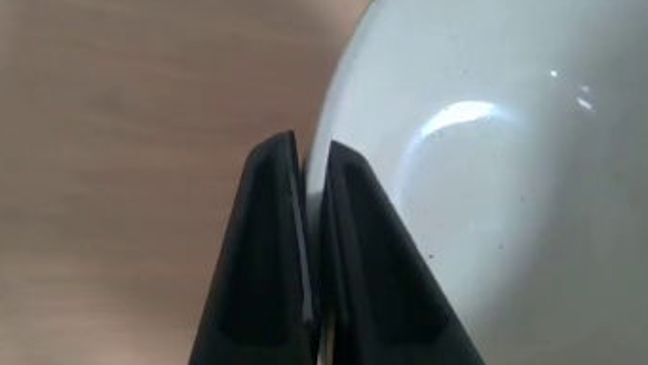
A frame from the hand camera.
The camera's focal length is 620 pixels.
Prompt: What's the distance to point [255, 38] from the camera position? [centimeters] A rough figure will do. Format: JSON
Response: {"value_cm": 21}

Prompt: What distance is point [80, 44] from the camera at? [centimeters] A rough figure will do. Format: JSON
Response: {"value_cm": 17}

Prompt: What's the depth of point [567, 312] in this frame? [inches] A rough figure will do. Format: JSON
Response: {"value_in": 7}

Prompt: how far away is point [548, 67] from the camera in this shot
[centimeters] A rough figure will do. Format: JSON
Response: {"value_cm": 16}

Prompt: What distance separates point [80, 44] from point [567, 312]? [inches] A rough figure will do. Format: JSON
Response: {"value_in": 6}

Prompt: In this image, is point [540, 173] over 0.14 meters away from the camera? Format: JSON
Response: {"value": true}

